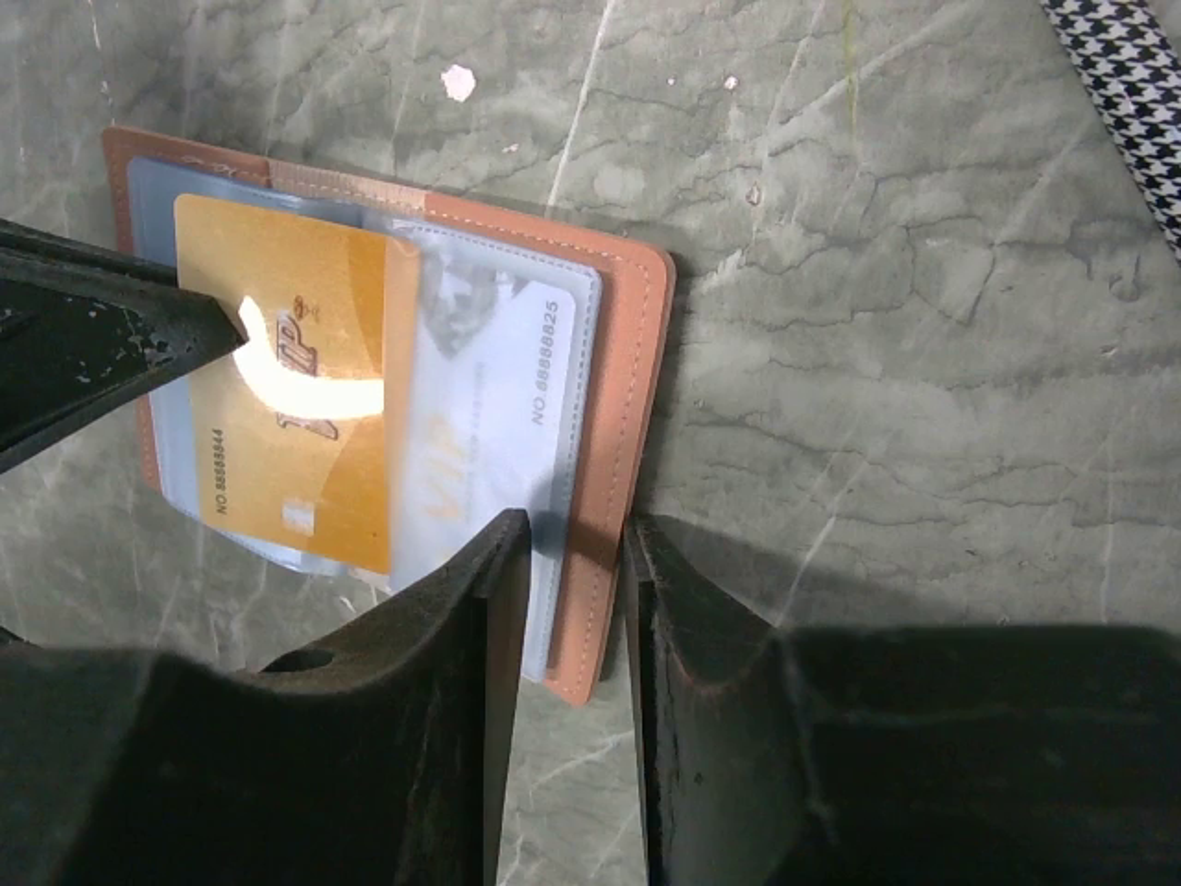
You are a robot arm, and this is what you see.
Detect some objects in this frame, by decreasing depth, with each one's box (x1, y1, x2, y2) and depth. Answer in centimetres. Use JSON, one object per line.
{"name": "gold card", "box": [175, 196, 421, 574], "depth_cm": 17.1}
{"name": "white card", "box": [362, 210, 602, 681], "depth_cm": 14.3}

